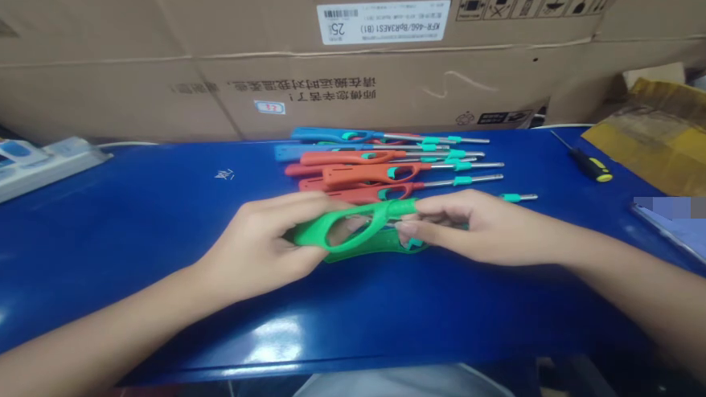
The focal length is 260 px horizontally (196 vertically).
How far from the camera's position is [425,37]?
28.1 centimetres

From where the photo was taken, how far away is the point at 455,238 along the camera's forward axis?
19.1cm

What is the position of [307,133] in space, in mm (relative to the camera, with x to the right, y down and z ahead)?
(-73, -140, 408)

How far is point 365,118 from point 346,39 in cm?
14.9

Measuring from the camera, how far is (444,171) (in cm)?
36.8

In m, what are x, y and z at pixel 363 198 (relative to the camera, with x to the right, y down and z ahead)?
(0.014, -0.001, 0.329)

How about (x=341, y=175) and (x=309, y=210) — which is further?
(x=341, y=175)

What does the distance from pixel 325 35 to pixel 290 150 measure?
0.655ft

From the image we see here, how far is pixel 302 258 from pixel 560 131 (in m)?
0.504

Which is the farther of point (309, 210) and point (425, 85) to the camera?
point (425, 85)

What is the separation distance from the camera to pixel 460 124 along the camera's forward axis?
430 mm

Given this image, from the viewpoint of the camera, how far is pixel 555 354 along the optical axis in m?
0.320

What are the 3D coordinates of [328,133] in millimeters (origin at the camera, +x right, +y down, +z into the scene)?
(-39, -140, 406)

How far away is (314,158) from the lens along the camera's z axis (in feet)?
1.169

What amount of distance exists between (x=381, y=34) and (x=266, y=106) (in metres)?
0.209

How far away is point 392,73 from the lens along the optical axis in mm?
331

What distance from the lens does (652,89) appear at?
0.296 meters

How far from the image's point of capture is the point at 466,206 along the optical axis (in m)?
0.192

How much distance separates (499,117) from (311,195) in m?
0.397

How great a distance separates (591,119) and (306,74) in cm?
50.3
